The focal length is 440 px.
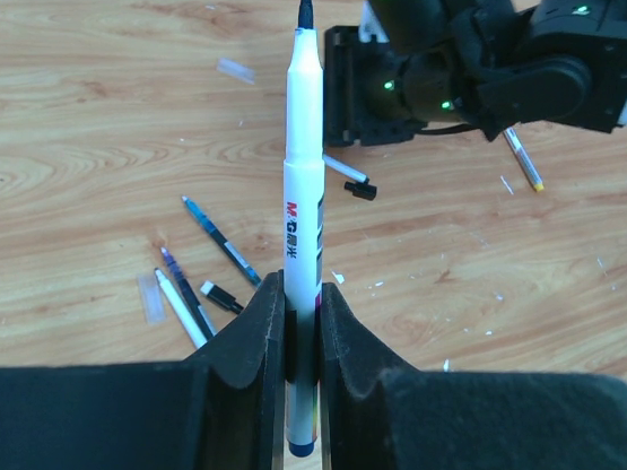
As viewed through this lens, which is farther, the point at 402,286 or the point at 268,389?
the point at 402,286

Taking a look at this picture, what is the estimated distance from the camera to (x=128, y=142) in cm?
42.1

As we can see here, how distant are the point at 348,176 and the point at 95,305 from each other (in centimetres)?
27.3

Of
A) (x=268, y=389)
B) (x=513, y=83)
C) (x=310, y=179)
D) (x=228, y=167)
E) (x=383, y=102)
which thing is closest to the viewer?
(x=268, y=389)

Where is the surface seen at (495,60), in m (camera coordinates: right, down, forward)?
(0.109, -0.104, 0.263)

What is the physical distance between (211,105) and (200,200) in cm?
11.1

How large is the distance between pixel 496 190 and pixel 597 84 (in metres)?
0.300

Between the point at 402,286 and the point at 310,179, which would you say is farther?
the point at 402,286

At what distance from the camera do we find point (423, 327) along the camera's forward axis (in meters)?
0.433

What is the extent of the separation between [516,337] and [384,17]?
0.348m

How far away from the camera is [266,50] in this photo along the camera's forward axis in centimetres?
50.8

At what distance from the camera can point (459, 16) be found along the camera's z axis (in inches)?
10.06

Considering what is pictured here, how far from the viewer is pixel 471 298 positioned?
460 millimetres

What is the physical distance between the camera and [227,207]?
0.424 meters

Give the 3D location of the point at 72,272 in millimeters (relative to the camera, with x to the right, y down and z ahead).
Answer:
(-202, 32, 365)

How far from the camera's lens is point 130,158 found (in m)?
0.415

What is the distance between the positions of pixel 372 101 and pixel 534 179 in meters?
0.285

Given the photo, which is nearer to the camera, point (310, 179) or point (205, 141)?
point (310, 179)

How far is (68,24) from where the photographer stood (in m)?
0.450

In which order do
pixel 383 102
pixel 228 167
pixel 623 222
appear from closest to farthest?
pixel 383 102 < pixel 228 167 < pixel 623 222

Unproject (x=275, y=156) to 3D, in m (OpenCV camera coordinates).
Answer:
(-0.040, -0.082, 0.459)

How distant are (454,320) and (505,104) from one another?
24.9cm

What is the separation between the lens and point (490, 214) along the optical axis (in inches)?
20.01
